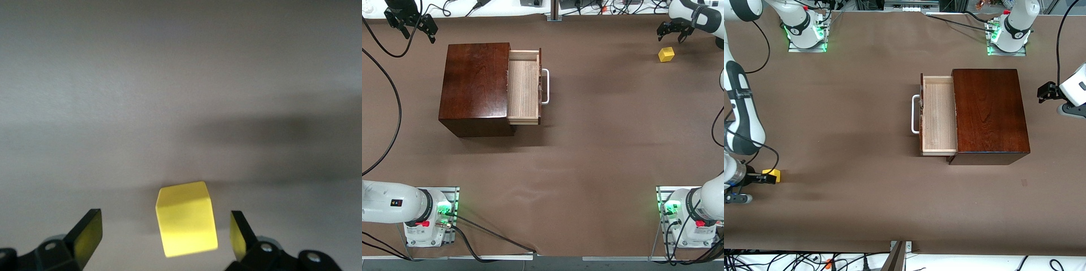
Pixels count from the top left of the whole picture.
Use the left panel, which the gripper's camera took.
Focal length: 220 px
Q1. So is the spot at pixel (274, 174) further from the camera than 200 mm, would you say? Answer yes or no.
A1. yes

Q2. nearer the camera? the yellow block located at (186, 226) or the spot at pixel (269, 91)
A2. the yellow block located at (186, 226)

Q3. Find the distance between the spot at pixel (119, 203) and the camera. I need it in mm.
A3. 241 mm

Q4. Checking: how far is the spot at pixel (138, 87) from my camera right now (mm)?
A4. 227 mm

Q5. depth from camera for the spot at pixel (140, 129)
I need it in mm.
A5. 232 mm

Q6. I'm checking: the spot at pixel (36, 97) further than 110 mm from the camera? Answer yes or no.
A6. yes

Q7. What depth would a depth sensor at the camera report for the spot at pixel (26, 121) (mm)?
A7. 230 mm

